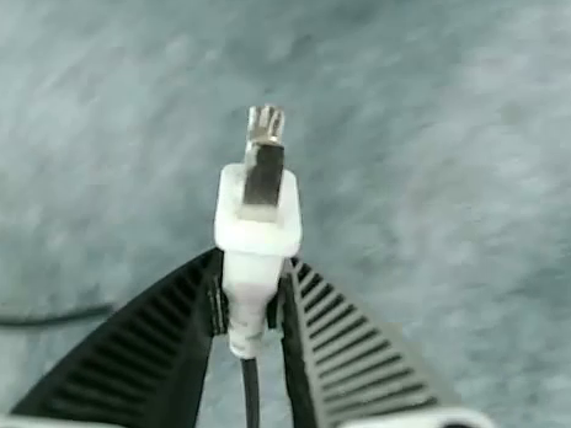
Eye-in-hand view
Between pixel (454,118) and the held plug at (259,212), the one closer to the camera is the held plug at (259,212).
Pixel (28,408) sits 8.1 cm from the camera.
The distance between the lens and pixel (394,384) is 8.7 cm.
The depth of pixel (505,16) is 14.7 cm.
Pixel (458,313) lies at roughly 18.6 cm from the camera.
